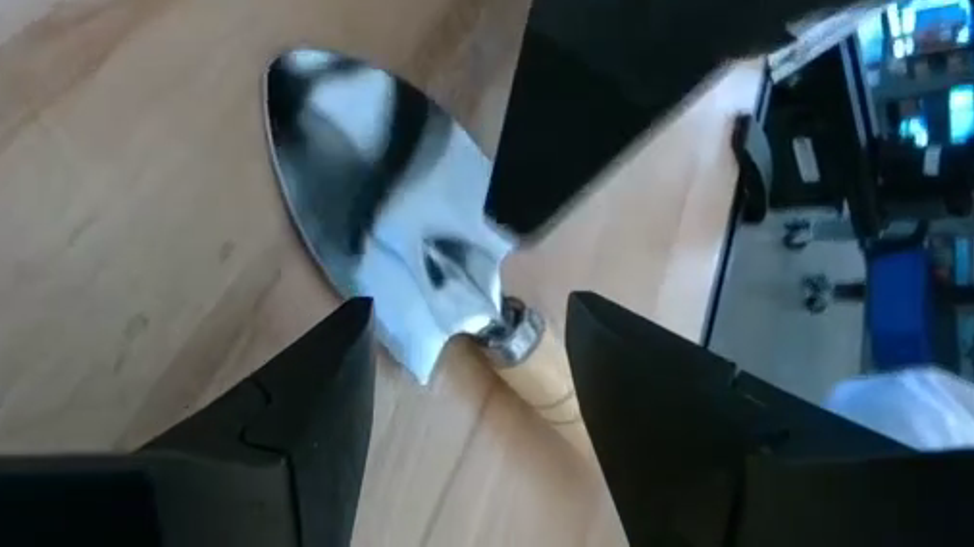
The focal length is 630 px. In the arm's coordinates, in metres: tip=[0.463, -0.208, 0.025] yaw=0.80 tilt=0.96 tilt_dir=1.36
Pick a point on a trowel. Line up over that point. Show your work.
Trowel: at (385, 257)
Where the gripper would land: (398, 311)
Gap right in the picture ≈ -0.003 m
Gap up in the picture ≈ 0.011 m
Picture right, in the arm's axes = (cos(yaw), sin(yaw)) = (cos(0.80), sin(0.80)) = (0.697, 0.717)
Picture up, in the arm's axes = (-sin(yaw), cos(yaw)) = (-0.717, 0.697)
Move = gap right · picture right + gap up · picture up = -0.003 · (0.697, 0.717) + 0.011 · (-0.717, 0.697) = (-0.010, 0.006) m
Target = tip + move = (0.463, -0.208) + (-0.010, 0.006) = (0.453, -0.202) m
Length of the move = √((-0.010)² + 0.006²) = 0.012 m
Lined up to begin with (within 0.02 m)? 0.012 < 0.02, so yes
